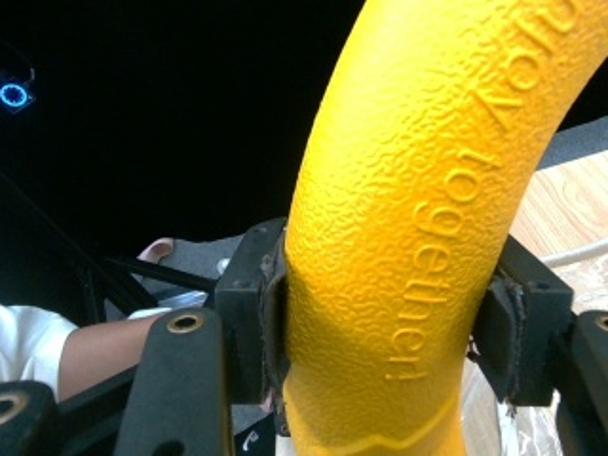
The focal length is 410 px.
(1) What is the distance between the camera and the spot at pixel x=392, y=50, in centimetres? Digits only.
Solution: 6.3
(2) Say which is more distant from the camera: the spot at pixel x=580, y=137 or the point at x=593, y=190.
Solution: spot at pixel x=580, y=137
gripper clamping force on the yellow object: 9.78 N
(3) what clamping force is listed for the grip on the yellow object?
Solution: The listed clamping force is 9.78 N.
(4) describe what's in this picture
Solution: A gripper's dark jaws hold a curved, textured yellow object with raised lettering, with a person's arm at lower left, a wood-look surface and clear plastic at right, and a dark background with a small blue glowing ring.
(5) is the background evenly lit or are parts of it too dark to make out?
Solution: It's uneven, with much of the upper background nearly black.
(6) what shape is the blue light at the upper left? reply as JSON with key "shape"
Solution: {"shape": "ring"}
